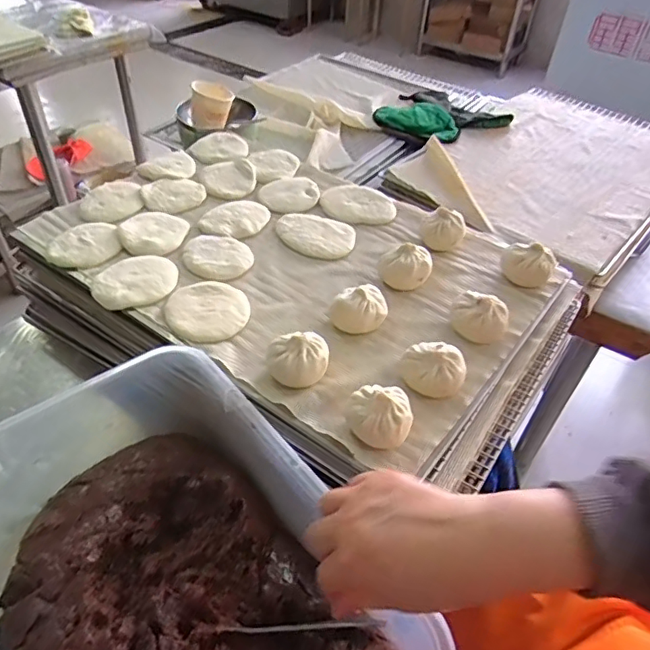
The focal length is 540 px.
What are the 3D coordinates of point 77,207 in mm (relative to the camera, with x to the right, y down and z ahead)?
(-337, -161, 731)

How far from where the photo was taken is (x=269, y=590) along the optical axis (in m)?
0.441

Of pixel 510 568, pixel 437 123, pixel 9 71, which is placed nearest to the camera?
pixel 510 568

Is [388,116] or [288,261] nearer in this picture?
[288,261]

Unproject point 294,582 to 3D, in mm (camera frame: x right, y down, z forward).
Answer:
(-25, 214, 446)

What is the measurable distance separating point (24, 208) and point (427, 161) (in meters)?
1.528

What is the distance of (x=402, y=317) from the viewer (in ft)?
1.987

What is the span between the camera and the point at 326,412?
497 millimetres

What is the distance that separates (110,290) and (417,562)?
0.449 meters

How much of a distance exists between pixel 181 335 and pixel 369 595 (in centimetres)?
33.6

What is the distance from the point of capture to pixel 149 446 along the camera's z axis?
0.554 meters

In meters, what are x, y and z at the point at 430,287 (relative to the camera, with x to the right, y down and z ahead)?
(0.128, -0.045, 0.650)

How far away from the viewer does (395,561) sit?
0.326 metres

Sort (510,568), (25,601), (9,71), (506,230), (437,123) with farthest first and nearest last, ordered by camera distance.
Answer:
(9,71)
(437,123)
(506,230)
(25,601)
(510,568)

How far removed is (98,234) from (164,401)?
0.232m

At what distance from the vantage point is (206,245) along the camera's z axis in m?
0.681

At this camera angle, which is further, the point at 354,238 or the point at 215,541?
the point at 354,238

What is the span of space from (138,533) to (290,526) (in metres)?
0.136

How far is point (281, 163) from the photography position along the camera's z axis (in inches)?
33.13

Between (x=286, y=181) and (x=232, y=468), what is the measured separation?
0.435 metres

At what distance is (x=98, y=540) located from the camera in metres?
0.463

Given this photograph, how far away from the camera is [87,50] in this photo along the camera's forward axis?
1.587 meters

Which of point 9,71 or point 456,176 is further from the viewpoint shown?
point 9,71
